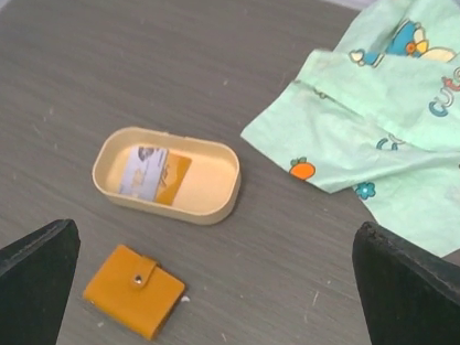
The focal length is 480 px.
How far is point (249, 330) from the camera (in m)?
0.544
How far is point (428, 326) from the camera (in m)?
0.095
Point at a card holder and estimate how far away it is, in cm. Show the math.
Location: (135, 292)
Edge pixels: (115, 320), (154, 261)
Size in the image = sqrt((154 - 115)**2 + (320 - 261)**2) = 71 px
Real size ~ 8.1 cm
Distance = focal length * real size / size in the image = 480 * 8.1 / 71 = 54.8 cm
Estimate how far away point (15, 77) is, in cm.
77.9
